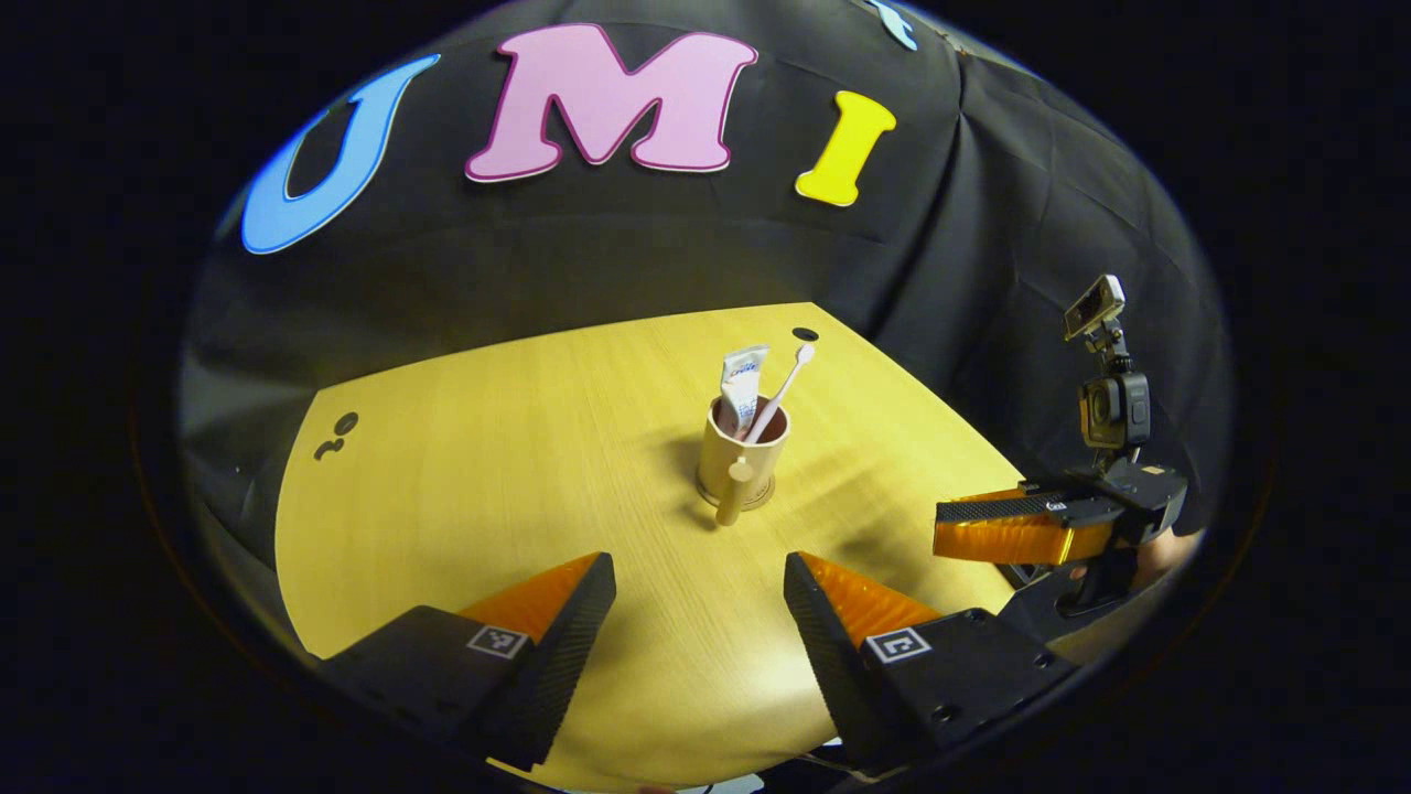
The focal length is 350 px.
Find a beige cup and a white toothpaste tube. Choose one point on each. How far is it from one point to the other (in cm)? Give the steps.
Beige cup: at (722, 448), depth ≈ 31.2 cm
White toothpaste tube: at (746, 360), depth ≈ 30.4 cm
Offset in the image plane ≈ 9.1 cm
Depth offset = 31.2 - 30.4 = 0.8 cm
Straight-line distance = √(offset in the image plane² + depth offset²) = √(9.1² + 0.8²) = 9.1 cm
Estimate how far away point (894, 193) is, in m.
0.518
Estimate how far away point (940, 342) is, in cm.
79.3
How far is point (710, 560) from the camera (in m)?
0.311
